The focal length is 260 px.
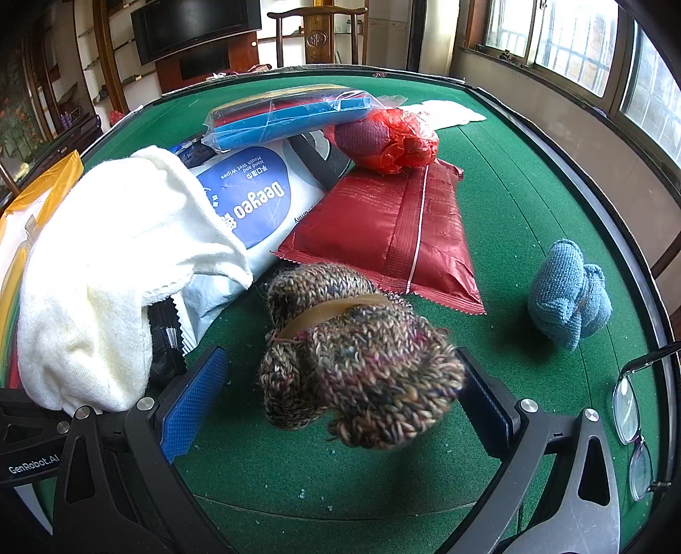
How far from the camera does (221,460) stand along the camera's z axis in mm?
83

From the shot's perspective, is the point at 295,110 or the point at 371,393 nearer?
the point at 371,393

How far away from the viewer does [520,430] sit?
0.054 metres

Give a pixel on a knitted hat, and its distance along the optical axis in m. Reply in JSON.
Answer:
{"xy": [357, 358], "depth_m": 0.065}

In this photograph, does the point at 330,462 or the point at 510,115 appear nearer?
the point at 330,462

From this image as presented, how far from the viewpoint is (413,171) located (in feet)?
0.479

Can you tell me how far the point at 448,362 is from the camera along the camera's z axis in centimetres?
6.7

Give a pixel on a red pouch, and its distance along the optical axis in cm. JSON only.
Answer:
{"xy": [396, 230], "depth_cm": 10.8}

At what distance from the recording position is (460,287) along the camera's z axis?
9.0 centimetres

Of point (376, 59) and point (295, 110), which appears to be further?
point (376, 59)

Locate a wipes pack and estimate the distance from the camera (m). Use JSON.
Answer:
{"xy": [251, 204], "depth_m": 0.120}

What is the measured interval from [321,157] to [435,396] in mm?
140

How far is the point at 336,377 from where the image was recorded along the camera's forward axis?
63 millimetres

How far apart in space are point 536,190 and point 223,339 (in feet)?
0.914

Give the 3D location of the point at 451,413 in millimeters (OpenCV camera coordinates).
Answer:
(50, 58, 94)

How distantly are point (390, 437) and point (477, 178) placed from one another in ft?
0.694

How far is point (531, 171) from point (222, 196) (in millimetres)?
291

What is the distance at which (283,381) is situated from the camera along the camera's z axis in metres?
0.067

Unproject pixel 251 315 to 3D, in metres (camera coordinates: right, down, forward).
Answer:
(-0.042, 0.018, 0.123)

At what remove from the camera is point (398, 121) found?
0.126 meters
